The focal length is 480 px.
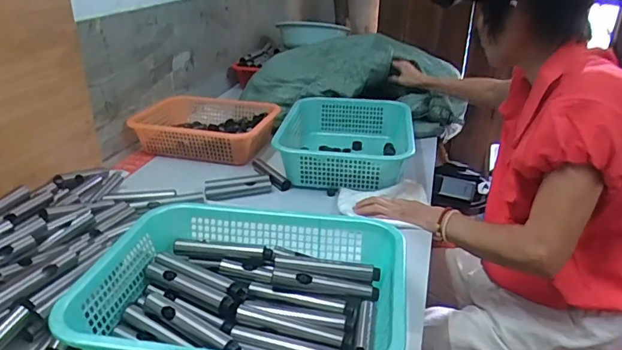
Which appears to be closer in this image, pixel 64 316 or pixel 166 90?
pixel 64 316

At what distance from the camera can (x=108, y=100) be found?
1.10 meters

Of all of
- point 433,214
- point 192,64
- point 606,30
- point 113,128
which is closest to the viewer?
point 433,214

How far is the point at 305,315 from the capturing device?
62.6 cm

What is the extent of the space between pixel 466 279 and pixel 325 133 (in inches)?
20.47

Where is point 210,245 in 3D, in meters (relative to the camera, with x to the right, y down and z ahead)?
(-0.154, 0.107, 0.730)

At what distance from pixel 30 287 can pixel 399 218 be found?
0.59 meters

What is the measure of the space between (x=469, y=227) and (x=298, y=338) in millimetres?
358

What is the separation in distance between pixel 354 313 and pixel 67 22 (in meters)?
0.78

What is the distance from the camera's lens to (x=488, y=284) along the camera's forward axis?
35.74 inches

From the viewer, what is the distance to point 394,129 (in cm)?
123.1

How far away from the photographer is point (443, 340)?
829 mm

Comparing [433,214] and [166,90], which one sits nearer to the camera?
[433,214]

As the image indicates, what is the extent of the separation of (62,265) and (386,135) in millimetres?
826

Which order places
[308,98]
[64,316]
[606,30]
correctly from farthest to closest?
[606,30] → [308,98] → [64,316]

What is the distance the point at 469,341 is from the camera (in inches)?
32.02

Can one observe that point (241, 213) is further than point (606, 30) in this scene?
No

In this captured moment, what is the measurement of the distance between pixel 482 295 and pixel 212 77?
105.4 centimetres

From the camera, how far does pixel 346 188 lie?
1007 mm

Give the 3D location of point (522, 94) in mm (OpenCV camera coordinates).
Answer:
(392, -148, 890)

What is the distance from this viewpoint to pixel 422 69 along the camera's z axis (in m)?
1.35

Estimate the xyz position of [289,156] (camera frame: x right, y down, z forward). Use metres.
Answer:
(-0.043, -0.037, 0.979)

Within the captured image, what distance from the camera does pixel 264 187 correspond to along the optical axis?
101.7cm
